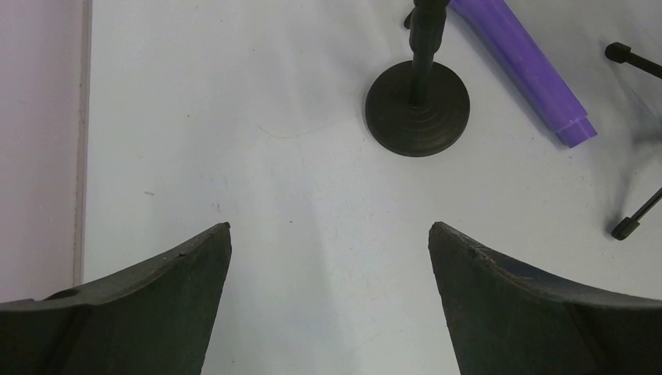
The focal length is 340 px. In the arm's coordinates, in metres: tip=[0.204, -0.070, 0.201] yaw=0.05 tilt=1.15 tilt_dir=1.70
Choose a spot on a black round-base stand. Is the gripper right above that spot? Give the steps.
Black round-base stand: pixel (417, 103)
Going straight down, the gripper lands at: (367, 259)
Offset right in the image ≈ 0.058 m
Offset up in the image ≈ 0.152 m
Image right, in the arm's axes = (cos(yaw), sin(yaw)) = (cos(0.05), sin(0.05)) = (0.999, 0.050)
Image up, in the arm's axes = (-sin(yaw), cos(yaw)) = (-0.050, 0.999)
Move = offset right × image right + offset up × image up = 0.058 × (0.999, 0.050) + 0.152 × (-0.050, 0.999) = (0.050, 0.155) m
New position = tip + move = (0.204, -0.070) + (0.050, 0.155) = (0.254, 0.085) m
Distance to move = √(0.050² + 0.155²) = 0.163 m
Lined up (within 0.02 m)? 0.163 ≥ 0.02, so no
